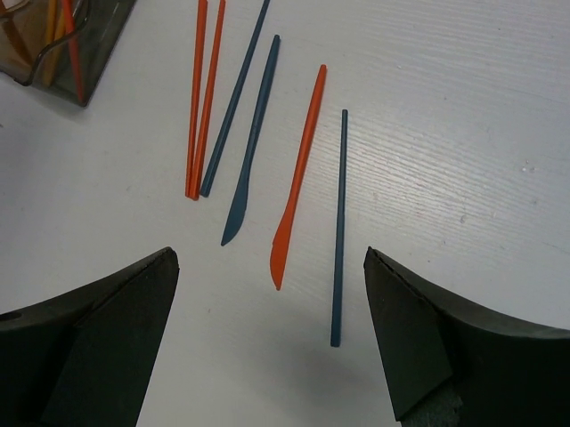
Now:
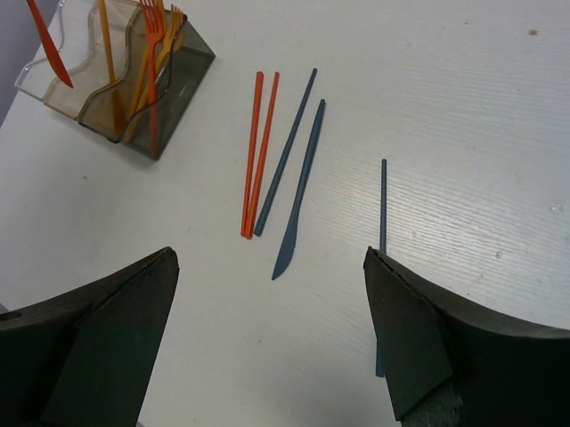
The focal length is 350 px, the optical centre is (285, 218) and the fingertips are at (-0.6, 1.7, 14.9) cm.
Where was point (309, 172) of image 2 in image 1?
[261, 123]
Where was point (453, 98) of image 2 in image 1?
[425, 37]
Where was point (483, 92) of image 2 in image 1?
[459, 31]
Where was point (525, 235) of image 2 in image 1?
[491, 198]
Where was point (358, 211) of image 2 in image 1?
[315, 169]
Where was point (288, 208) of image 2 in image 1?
[237, 166]
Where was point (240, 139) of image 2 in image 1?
[181, 82]
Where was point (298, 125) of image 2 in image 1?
[249, 66]
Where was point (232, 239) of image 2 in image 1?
[175, 200]
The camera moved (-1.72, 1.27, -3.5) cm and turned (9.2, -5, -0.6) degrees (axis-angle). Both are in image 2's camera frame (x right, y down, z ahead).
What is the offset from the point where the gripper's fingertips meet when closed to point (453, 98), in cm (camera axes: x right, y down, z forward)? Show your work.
In image 1: (425, 37)
Lens distortion: small
Corrected for the turn = (425, 37) rotated by (-9.2, 5, 0.6) degrees = (453, 99)
Shift in y = 99 − 98 = 1 px, too small to triangulate
Estimated depth ≈ 31.1 cm
Right of the camera ≈ 15.1 cm
Down from the camera ≈ -10.9 cm
From the fingertips = (right, down, depth) − fingertips = (15.1, -10.9, 31.1) − (-0.6, 1.7, 14.9) = (15.7, -12.6, 16.2) cm
Would the fingertips close on that exact spot? no
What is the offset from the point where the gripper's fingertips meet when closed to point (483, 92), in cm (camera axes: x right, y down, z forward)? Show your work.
In image 1: (459, 31)
Lens distortion: small
Corrected for the turn = (459, 31) rotated by (-9.2, 5, 0.6) degrees = (487, 93)
Shift in x = 487 − 483 = 4 px, too small to triangulate
Estimated depth ≈ 30.2 cm
Right of the camera ≈ 17.3 cm
Down from the camera ≈ -11.0 cm
From the fingertips = (right, down, depth) − fingertips = (17.3, -11.0, 30.2) − (-0.6, 1.7, 14.9) = (17.9, -12.7, 15.3) cm
Would the fingertips close on that exact spot? no
